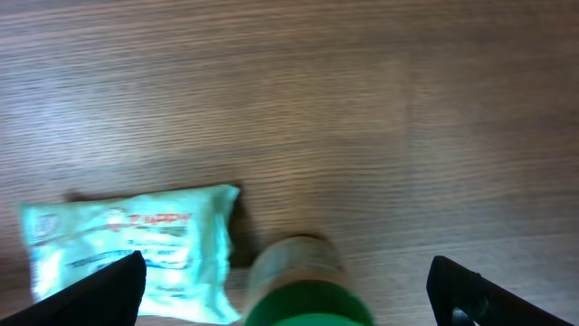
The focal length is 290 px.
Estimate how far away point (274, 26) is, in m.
0.180
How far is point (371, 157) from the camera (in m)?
0.190
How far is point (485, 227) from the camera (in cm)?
19.9
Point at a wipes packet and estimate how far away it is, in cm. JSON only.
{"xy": [167, 225], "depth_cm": 16.3}
